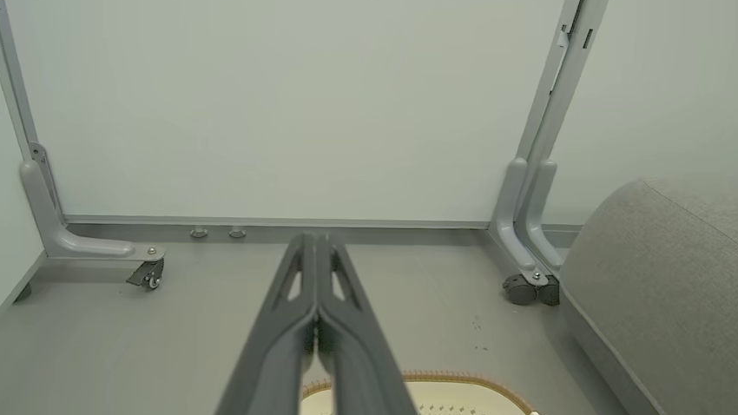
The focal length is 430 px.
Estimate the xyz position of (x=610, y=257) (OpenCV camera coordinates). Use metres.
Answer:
(0.350, 0.074, 0.669)

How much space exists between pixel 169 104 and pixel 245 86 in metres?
0.141

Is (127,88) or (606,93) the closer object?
(127,88)

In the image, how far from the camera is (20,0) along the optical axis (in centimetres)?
59.4

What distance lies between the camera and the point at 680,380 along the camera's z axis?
0.542 m

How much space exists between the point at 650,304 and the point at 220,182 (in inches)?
28.36

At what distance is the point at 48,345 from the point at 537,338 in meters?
0.849

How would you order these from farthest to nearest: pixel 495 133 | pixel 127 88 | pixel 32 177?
1. pixel 495 133
2. pixel 127 88
3. pixel 32 177

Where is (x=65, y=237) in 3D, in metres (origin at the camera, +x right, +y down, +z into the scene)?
(-0.537, 0.052, 0.679)

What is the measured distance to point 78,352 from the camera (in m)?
0.610

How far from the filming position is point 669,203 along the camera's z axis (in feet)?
2.043

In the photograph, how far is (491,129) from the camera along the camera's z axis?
894mm

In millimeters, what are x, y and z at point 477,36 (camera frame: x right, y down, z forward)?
(189, -303, 795)

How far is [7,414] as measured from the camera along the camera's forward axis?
50.5 centimetres

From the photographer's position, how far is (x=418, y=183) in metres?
0.921

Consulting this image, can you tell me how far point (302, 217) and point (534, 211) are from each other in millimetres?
505

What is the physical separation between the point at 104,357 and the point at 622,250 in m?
0.798

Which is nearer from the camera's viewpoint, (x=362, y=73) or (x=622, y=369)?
(x=622, y=369)

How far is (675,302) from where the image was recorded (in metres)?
0.561

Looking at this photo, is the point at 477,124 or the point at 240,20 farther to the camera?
the point at 477,124

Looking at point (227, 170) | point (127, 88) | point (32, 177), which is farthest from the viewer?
point (227, 170)

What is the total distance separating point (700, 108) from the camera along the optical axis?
0.960 m

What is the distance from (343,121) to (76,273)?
608mm
